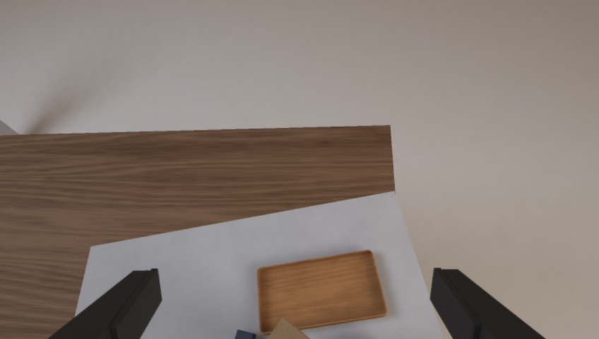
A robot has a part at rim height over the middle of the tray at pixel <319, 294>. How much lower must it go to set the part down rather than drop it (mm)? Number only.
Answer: 10
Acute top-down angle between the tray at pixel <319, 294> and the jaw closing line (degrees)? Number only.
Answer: 6
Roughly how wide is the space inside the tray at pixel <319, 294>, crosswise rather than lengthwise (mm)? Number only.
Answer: 80
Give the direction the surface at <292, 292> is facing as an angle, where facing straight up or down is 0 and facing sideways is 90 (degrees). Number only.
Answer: 0
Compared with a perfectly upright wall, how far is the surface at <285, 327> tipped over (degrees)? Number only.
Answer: 90
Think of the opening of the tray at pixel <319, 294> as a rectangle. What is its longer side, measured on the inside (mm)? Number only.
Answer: 155
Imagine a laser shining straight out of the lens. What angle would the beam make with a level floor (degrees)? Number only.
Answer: 56
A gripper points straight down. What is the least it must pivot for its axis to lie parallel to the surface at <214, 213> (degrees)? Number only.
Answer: 90
